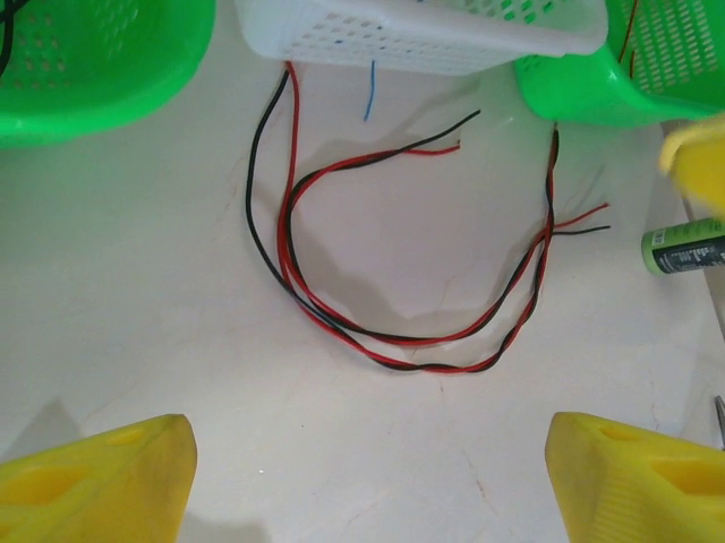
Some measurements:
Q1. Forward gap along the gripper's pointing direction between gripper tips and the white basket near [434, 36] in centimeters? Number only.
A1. 17.9

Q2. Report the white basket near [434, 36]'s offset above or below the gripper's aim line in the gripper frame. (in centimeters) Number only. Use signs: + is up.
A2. +8.2

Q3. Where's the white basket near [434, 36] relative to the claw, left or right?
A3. right

